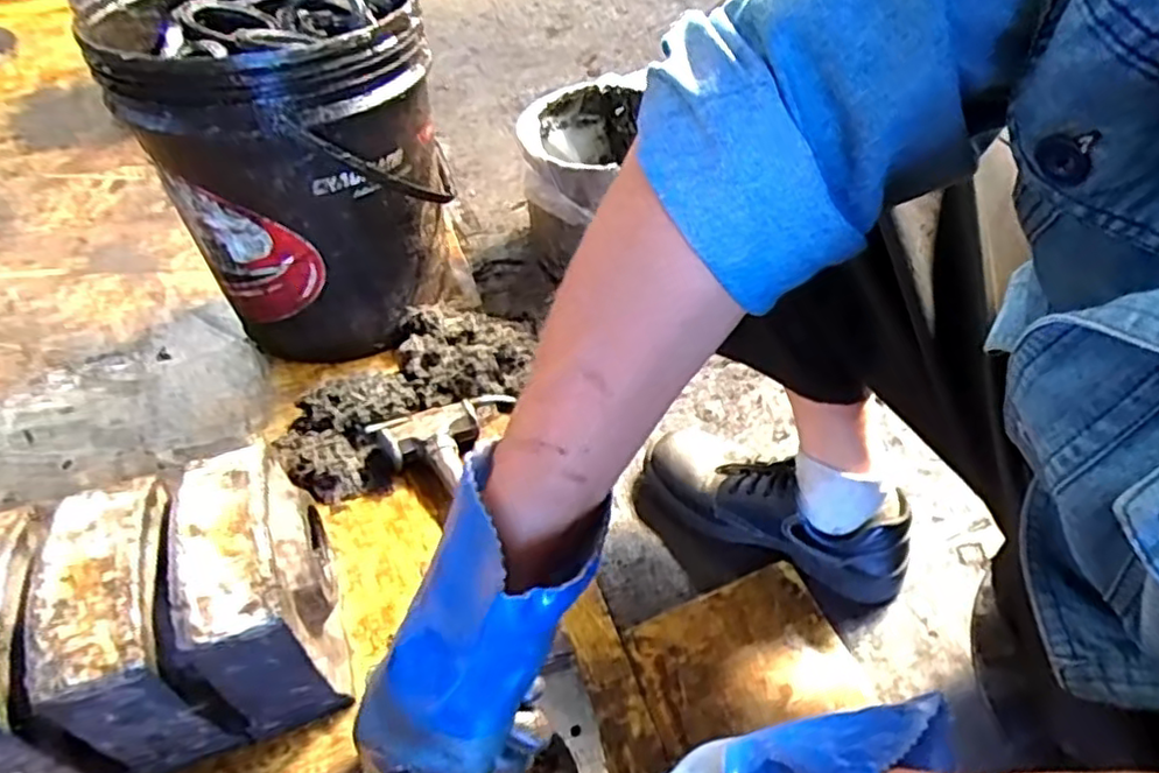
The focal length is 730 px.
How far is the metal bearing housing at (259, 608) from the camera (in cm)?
57.4
